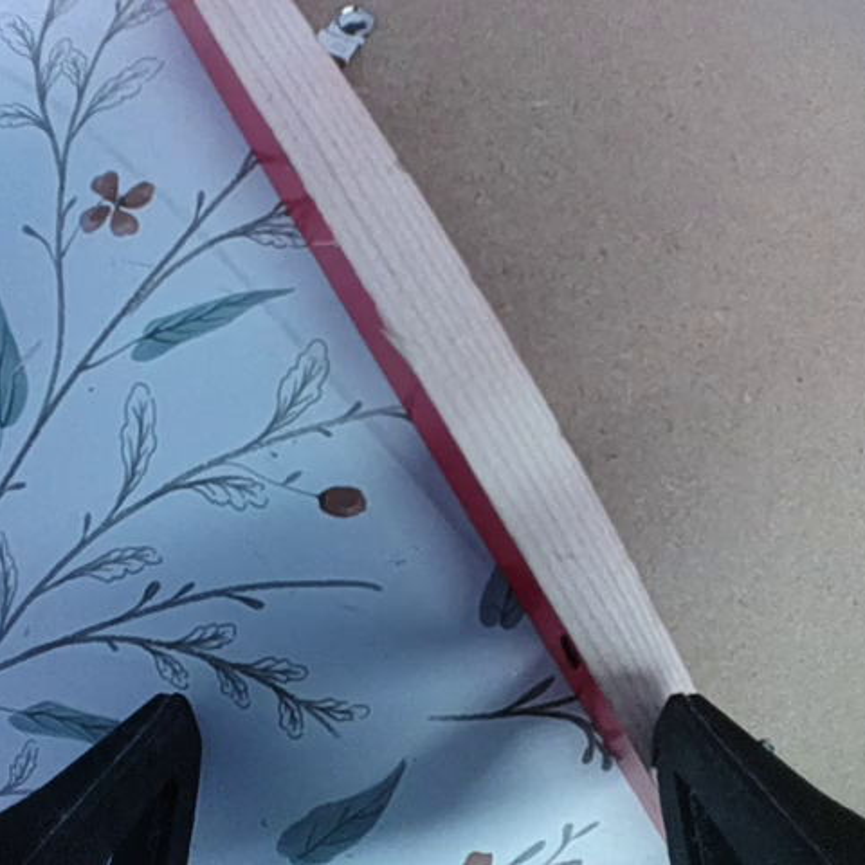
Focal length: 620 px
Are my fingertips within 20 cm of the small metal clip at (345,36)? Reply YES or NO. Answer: YES.
